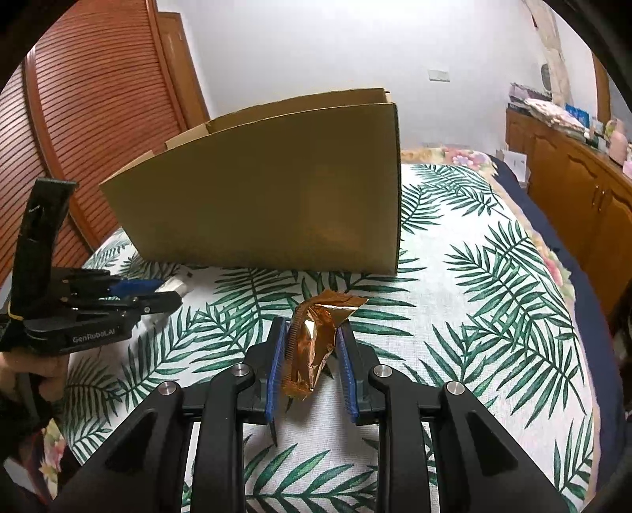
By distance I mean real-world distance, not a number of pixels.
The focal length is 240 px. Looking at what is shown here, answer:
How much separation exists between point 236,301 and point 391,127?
0.547 feet

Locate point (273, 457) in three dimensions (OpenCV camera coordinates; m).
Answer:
(-0.019, 0.105, 0.098)

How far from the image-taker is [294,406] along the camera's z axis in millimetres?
121

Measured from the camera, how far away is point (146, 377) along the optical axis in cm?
14.5

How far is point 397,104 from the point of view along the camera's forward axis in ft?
4.888

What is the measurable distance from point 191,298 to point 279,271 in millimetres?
87

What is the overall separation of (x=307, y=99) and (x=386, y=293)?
0.293 metres

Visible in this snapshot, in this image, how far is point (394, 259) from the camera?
0.168m

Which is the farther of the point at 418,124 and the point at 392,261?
the point at 418,124

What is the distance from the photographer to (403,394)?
66mm

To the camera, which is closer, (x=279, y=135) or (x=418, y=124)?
(x=279, y=135)

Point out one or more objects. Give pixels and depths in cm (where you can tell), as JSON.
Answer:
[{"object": "crumpled gold foil snack wrapper", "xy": [312, 343], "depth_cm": 11.0}, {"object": "leaf-print cloth", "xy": [474, 316], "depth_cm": 13.7}, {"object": "wooden cabinet", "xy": [585, 190]}, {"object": "wooden louvred door", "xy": [79, 118]}, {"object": "white bar", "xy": [180, 284], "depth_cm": 20.6}]

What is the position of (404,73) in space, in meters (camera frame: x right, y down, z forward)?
(0.700, -1.388, 1.298)

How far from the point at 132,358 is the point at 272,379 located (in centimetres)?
17.1

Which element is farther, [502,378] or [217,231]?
[217,231]

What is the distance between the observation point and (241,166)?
0.144m

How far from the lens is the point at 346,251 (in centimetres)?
17.4

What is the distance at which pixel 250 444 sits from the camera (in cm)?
10.5
